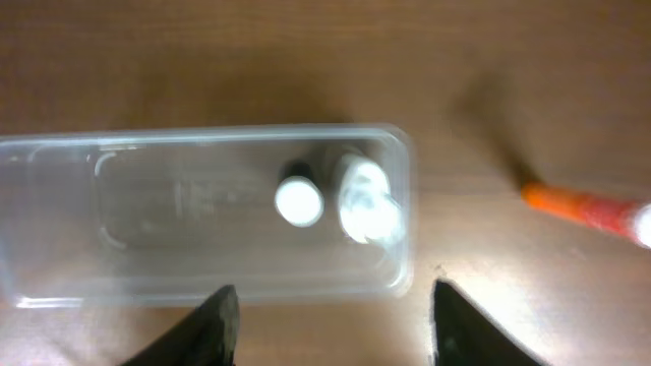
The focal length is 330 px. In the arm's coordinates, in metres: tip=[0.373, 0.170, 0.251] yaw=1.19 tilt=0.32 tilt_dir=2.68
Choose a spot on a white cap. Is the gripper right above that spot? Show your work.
White cap: pixel (299, 198)
Where the gripper would land: (318, 208)
Offset right in the picture ≈ -0.013 m
Offset up in the picture ≈ 0.008 m
Picture right, in the arm's axes = (cos(yaw), sin(yaw)) = (cos(1.19), sin(1.19)) = (0.372, 0.928)
Picture up, in the arm's axes = (-sin(yaw), cos(yaw)) = (-0.928, 0.372)
Move = offset right × picture right + offset up × picture up = -0.013 × (0.372, 0.928) + 0.008 × (-0.928, 0.372) = (-0.012, -0.009) m
Target = tip + move = (0.373, 0.170) + (-0.012, -0.009) = (0.361, 0.161) m
Distance to move = √((-0.012)² + (-0.009)²) = 0.015 m
Lined up (within 0.02 m)? 0.015 < 0.02, so yes
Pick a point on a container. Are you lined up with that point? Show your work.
Container: pixel (143, 224)
Where the gripper would land: (318, 208)
Offset right in the picture ≈ -0.186 m
Offset up in the picture ≈ -0.039 m
Picture right, in the arm's axes = (cos(yaw), sin(yaw)) = (cos(1.19), sin(1.19)) = (0.372, 0.928)
Picture up, in the arm's axes = (-sin(yaw), cos(yaw)) = (-0.928, 0.372)
Move = offset right × picture right + offset up × picture up = -0.186 × (0.372, 0.928) + (-0.039) × (-0.928, 0.372) = (-0.033, -0.187) m
Target = tip + move = (0.373, 0.170) + (-0.033, -0.187) = (0.340, -0.017) m
Distance to move = √((-0.033)² + (-0.187)²) = 0.190 m
Lined up (within 0.02 m)? 0.190 ≥ 0.02, so no
